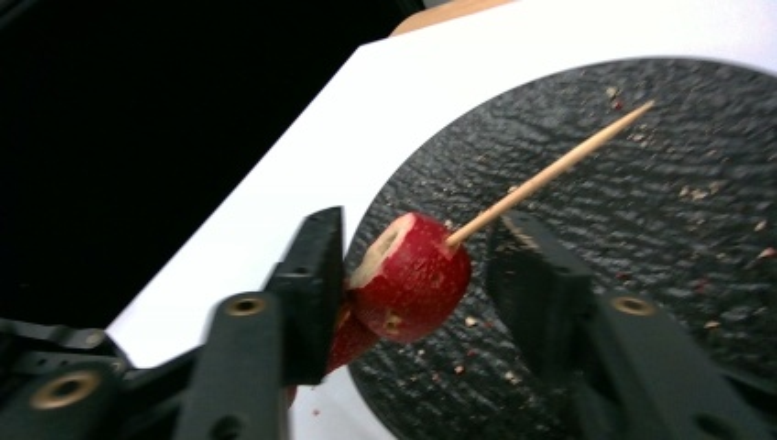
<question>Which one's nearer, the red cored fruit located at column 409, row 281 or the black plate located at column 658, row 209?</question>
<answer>The red cored fruit is the nearer one.</answer>
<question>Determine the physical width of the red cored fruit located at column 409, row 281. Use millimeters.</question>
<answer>Somewhere near 24 millimeters.</answer>
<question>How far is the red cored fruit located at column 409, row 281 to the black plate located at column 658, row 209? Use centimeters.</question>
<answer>Around 12.2 centimeters.</answer>
